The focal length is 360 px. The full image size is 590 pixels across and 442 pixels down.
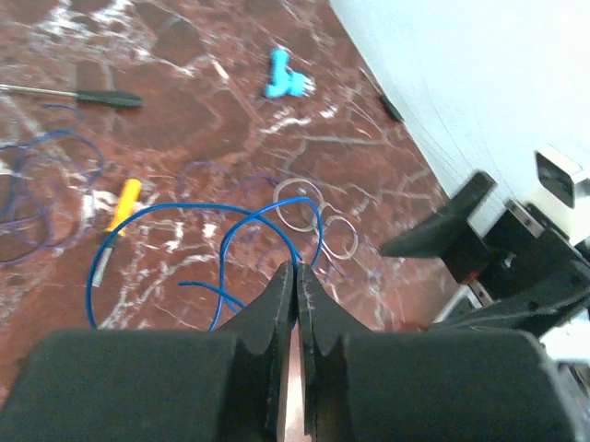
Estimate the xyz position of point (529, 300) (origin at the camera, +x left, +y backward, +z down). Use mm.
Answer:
(-164, -250, 55)

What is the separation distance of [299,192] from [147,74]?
0.273m

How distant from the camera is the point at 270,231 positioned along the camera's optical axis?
0.516 metres

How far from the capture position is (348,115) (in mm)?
693

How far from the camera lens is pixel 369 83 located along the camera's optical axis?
766 mm

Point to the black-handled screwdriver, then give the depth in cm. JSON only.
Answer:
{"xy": [106, 96], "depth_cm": 44.1}

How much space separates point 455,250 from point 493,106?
0.492 metres

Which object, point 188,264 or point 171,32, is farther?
point 171,32

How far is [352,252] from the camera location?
58.4 cm

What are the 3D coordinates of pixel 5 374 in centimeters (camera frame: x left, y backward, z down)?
(26.0, -32.0, 13.6)

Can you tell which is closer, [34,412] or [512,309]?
[34,412]

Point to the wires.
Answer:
[253,215]

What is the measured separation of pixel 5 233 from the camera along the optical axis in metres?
0.353

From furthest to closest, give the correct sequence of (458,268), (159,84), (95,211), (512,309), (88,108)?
(159,84) → (88,108) → (95,211) → (458,268) → (512,309)

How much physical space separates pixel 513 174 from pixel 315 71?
0.454 meters

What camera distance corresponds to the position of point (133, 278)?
15.79 inches

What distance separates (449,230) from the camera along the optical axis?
0.349 m

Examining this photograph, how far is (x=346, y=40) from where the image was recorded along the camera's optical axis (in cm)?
77.6

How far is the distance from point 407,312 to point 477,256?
298 mm
